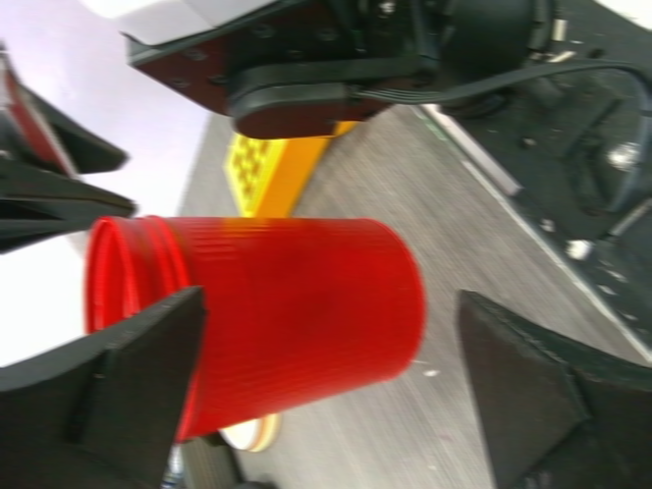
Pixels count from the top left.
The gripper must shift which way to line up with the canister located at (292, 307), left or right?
Left
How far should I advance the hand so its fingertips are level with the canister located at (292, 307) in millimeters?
Approx. 23 millimetres
